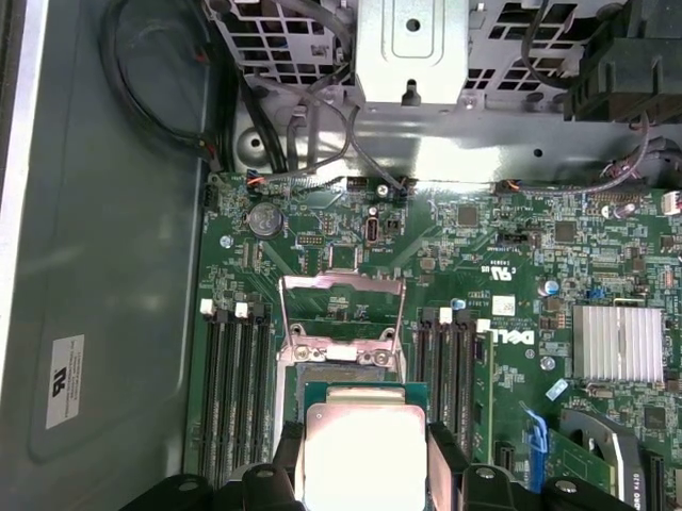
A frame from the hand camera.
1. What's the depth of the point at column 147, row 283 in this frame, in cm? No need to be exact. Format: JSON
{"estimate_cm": 20}
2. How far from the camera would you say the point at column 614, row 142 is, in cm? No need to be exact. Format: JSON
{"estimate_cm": 27}
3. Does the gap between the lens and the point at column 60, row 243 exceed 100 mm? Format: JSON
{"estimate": true}
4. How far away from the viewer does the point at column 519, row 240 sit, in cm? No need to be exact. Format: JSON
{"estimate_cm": 25}
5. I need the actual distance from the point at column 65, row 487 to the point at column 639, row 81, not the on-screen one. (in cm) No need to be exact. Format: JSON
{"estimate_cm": 28}
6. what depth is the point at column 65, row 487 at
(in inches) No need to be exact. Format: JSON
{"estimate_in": 6}
